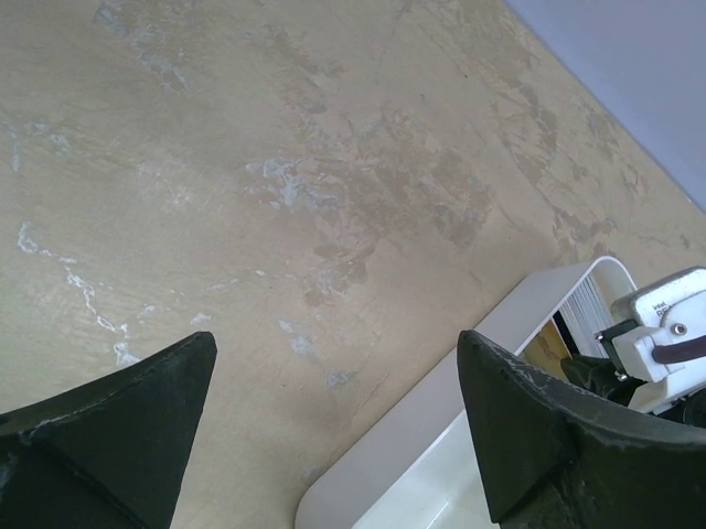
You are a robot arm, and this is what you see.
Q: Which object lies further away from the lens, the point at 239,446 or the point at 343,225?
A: point at 343,225
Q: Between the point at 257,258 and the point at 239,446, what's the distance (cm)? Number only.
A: 12.8
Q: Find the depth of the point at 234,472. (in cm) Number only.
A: 27.9
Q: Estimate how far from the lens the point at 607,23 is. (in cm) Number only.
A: 48.1
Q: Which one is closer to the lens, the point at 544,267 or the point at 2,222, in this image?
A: point at 2,222
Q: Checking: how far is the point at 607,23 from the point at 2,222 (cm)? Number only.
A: 59.7
